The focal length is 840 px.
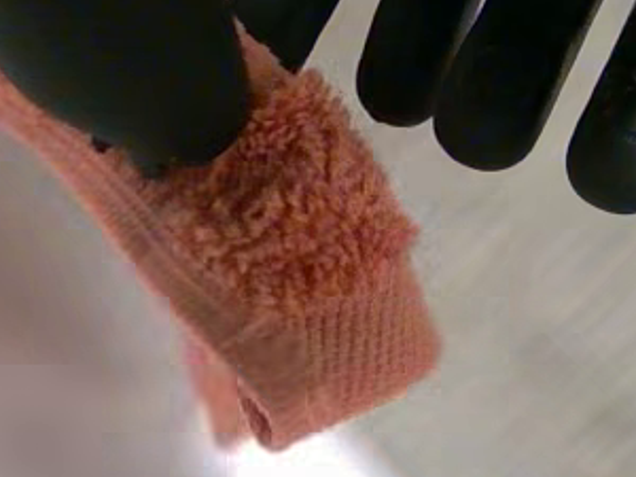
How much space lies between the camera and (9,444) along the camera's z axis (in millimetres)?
419

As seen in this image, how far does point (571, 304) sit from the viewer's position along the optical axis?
1.836ft

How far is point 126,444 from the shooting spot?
482 millimetres

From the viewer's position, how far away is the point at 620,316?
0.549 meters

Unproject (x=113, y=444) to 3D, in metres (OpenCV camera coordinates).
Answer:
(-0.112, 0.113, 0.475)

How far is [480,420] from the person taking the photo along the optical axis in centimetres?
58.8

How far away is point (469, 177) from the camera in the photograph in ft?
1.896

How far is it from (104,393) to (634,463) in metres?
0.344

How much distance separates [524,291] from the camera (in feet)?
1.871

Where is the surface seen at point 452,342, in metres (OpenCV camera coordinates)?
(0.096, 0.073, 0.591)

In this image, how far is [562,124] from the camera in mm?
552

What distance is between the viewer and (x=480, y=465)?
1.936ft

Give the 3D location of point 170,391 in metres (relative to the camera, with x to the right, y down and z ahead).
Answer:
(-0.095, 0.098, 0.555)
